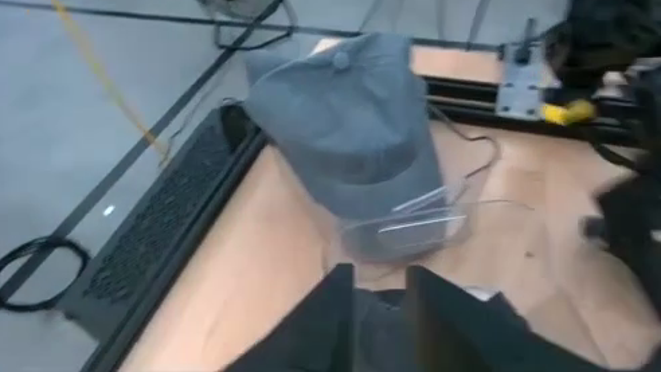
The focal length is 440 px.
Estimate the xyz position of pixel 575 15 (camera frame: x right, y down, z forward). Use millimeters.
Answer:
(256, -178, 454)

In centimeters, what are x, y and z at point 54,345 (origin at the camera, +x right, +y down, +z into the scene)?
(-86.4, 50.0, 133.7)

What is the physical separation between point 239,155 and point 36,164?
6.352 feet

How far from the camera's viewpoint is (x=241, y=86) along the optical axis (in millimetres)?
2274

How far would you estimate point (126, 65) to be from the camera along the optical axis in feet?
8.452

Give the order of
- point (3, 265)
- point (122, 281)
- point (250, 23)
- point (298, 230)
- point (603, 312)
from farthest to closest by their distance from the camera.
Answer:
point (250, 23) → point (3, 265) → point (122, 281) → point (298, 230) → point (603, 312)

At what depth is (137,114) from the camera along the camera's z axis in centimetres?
220.8

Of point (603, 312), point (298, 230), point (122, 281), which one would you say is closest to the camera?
point (603, 312)

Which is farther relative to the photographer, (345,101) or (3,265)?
(3,265)

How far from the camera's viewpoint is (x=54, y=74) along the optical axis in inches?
102.04

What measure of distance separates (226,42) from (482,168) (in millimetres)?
2412

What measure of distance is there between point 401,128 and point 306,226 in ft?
0.506

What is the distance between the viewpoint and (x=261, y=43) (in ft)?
8.434

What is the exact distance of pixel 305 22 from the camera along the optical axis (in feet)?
8.869

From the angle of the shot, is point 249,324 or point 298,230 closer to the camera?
point 249,324

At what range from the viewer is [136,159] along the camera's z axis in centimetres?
196.5

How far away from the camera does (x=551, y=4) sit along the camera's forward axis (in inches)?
100.91

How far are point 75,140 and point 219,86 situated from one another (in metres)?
0.744

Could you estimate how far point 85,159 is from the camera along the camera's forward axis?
6.587 ft

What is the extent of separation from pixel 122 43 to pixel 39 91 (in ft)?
1.900

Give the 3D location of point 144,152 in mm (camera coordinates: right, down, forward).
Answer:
(-848, -152, 1988)

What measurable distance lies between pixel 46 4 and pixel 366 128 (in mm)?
3903

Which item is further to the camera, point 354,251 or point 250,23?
point 250,23
